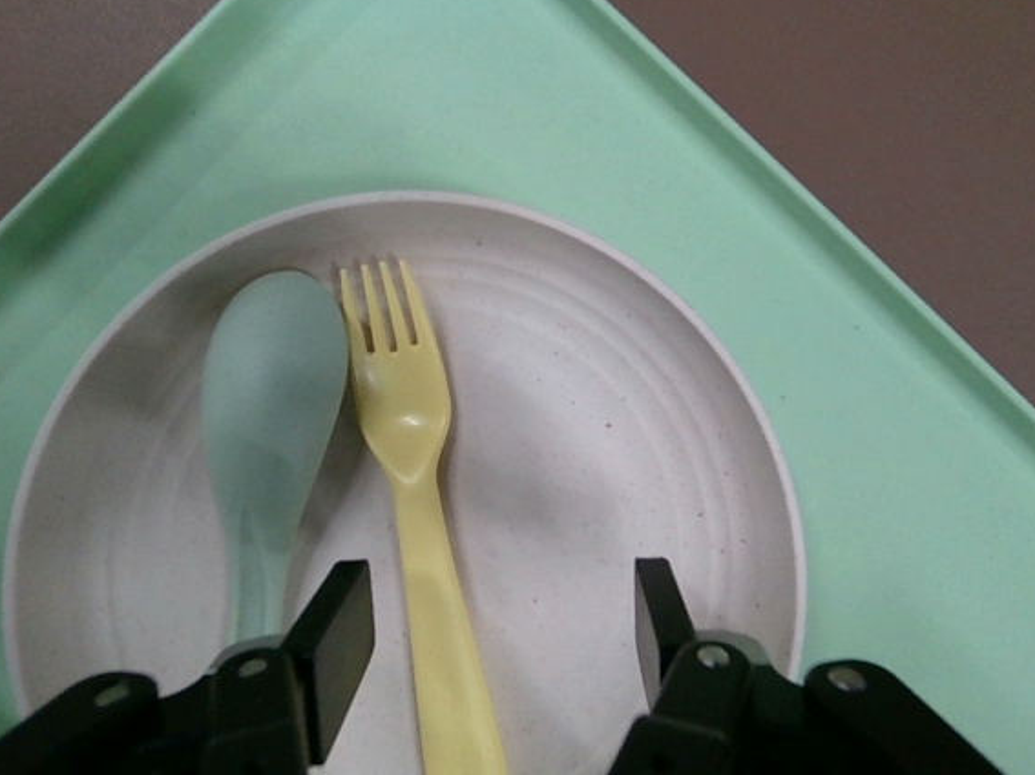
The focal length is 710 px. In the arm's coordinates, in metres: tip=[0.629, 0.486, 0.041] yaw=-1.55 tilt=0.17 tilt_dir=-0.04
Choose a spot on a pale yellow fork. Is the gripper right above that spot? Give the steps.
Pale yellow fork: pixel (413, 502)
Spot straight below the gripper: (509, 559)
Error right in the picture ≈ -0.025 m
Error up in the picture ≈ 0.018 m
Picture right, in the arm's axes = (cos(yaw), sin(yaw)) = (cos(-1.55), sin(-1.55)) = (0.021, -1.000)
Picture up, in the arm's axes = (-sin(yaw), cos(yaw)) = (1.000, 0.021)
Move = error right × picture right + error up × picture up = -0.025 × (0.021, -1.000) + 0.018 × (1.000, 0.021) = (0.017, 0.025) m
Goal = tip + move = (0.629, 0.486) + (0.017, 0.025) = (0.646, 0.511) m
Distance to move = √(0.017² + 0.025²) = 0.030 m
Lined up (within 0.02 m)? 0.030 ≥ 0.02, so no
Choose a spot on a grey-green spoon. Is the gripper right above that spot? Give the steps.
Grey-green spoon: pixel (269, 411)
Spot straight below the gripper: (509, 559)
Error right in the picture ≈ -0.057 m
Error up in the picture ≈ 0.043 m
Picture right, in the arm's axes = (cos(yaw), sin(yaw)) = (cos(-1.55), sin(-1.55)) = (0.021, -1.000)
Picture up, in the arm's axes = (-sin(yaw), cos(yaw)) = (1.000, 0.021)
Move = error right × picture right + error up × picture up = -0.057 × (0.021, -1.000) + 0.043 × (1.000, 0.021) = (0.042, 0.058) m
Goal = tip + move = (0.629, 0.486) + (0.042, 0.058) = (0.671, 0.544) m
Distance to move = √(0.042² + 0.058²) = 0.072 m
Lined up (within 0.02 m)? 0.072 ≥ 0.02, so no
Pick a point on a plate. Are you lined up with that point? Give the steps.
Plate: pixel (636, 429)
Spot straight below the gripper: (509, 559)
Error right in the picture ≈ 0.037 m
Error up in the picture ≈ 0.035 m
Picture right, in the arm's axes = (cos(yaw), sin(yaw)) = (cos(-1.55), sin(-1.55)) = (0.021, -1.000)
Picture up, in the arm's axes = (-sin(yaw), cos(yaw)) = (1.000, 0.021)
Move = error right × picture right + error up × picture up = 0.037 × (0.021, -1.000) + 0.035 × (1.000, 0.021) = (0.036, -0.036) m
Goal = tip + move = (0.629, 0.486) + (0.036, -0.036) = (0.665, 0.450) m
Distance to move = √(0.036² + (-0.036)²) = 0.051 m
Lined up (within 0.02 m)? 0.051 ≥ 0.02, so no
